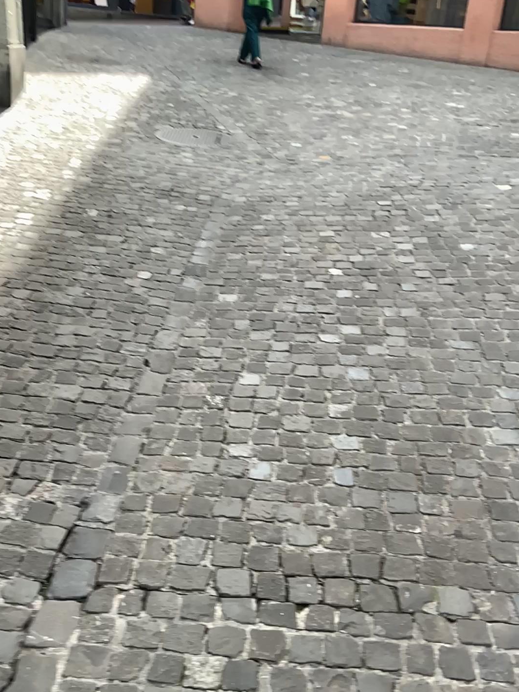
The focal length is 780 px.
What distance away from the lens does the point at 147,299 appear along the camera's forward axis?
3.84 m

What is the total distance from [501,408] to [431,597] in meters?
1.07

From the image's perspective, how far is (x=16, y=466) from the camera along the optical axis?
2522 mm

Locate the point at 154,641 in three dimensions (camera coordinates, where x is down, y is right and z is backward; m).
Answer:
(0.74, -0.26, -1.91)

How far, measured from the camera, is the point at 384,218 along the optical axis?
5032 millimetres

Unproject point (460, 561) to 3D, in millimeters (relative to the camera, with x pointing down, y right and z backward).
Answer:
(613, 573, -2219)

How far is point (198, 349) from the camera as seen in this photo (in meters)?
3.38

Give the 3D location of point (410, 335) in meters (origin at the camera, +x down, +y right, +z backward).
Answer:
(-0.05, 0.68, -3.54)

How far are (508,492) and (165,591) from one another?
1148mm

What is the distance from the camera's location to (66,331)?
3451mm

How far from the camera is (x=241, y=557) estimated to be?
2208 mm

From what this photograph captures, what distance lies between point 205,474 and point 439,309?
1.71 meters

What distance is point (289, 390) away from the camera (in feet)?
10.1

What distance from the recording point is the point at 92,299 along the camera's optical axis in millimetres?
3784

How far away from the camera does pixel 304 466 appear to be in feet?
8.59

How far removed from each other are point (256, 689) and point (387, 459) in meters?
1.06

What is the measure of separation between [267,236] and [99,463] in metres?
2.45

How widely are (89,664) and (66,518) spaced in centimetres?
57
